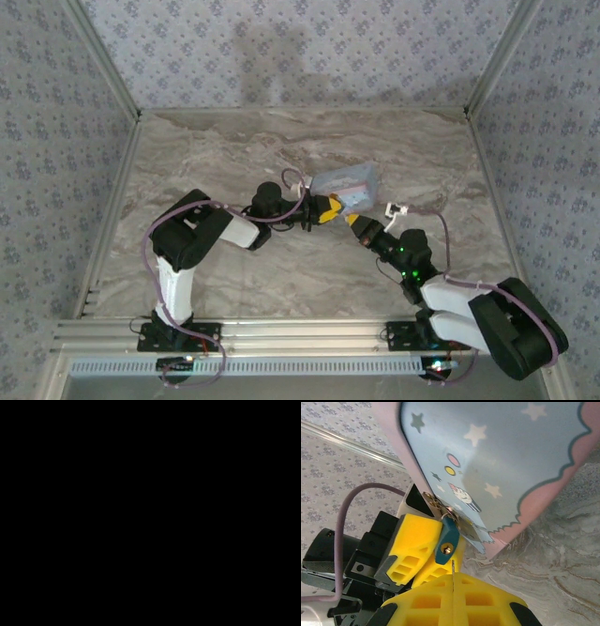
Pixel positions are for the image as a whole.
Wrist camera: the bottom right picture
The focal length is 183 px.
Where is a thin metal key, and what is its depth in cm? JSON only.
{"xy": [453, 567], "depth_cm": 12.1}
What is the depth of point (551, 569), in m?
0.18
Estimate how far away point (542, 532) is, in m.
0.21
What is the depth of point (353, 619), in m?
0.23
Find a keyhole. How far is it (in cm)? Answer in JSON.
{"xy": [448, 549], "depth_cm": 11.8}
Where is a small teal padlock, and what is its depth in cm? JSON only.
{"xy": [446, 537], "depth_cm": 11.6}
